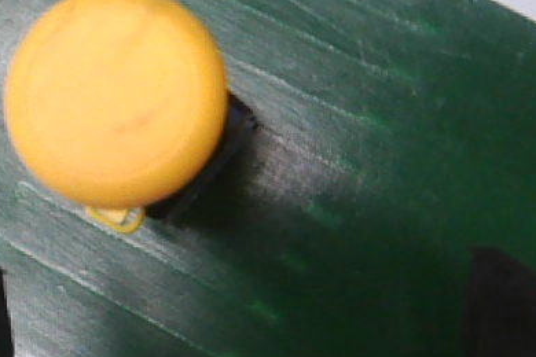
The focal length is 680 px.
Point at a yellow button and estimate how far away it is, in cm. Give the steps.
Position in the image: (117, 100)
Edge pixels: (4, 97), (226, 97)
Size in pixels = 226 − 4 = 222 px
Actual size ≈ 3.6 cm
Distance from the camera = focal length × actual size / size in pixels = 680 × 3.6 / 222 = 11.0 cm
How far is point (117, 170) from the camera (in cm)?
10.6
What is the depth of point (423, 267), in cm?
17.6
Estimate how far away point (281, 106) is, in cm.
18.4
